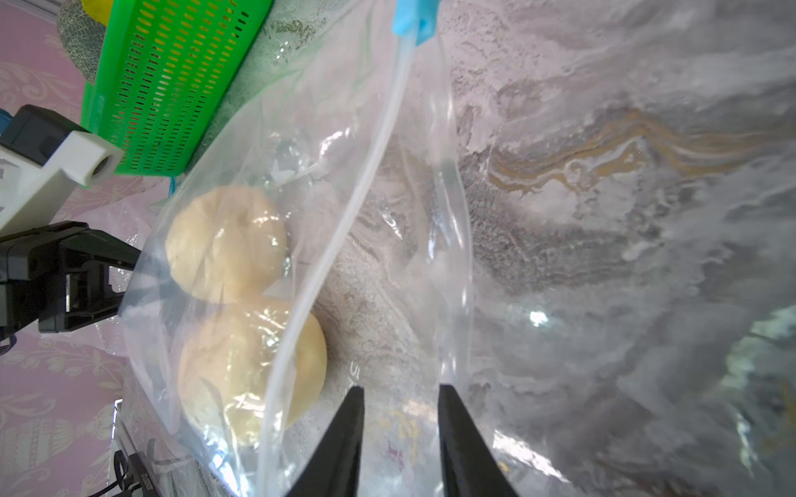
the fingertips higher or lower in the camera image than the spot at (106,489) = Higher.
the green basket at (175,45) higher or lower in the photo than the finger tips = Higher.
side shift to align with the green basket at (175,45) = Left 8 inches.
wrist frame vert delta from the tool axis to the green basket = Up 5 inches.
